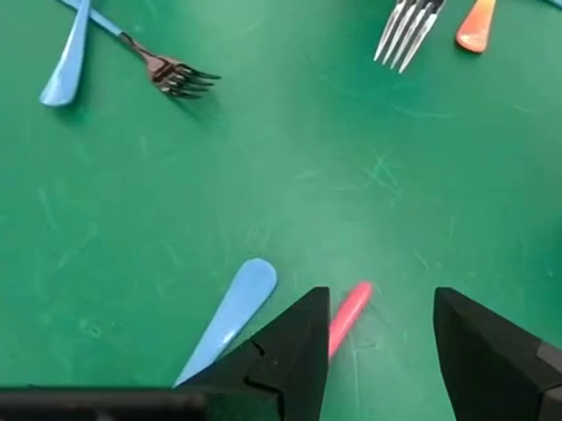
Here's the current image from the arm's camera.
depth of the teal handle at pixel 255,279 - 21.4cm
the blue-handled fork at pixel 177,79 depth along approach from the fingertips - 16.6cm
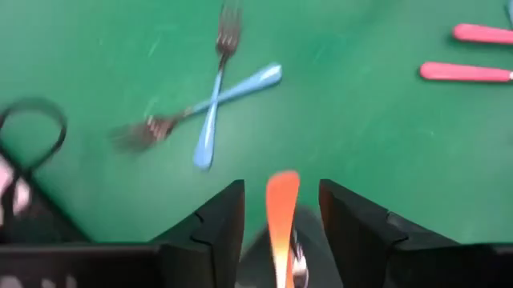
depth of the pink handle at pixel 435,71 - 28.8cm
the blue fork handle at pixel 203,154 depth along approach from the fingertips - 13.3cm
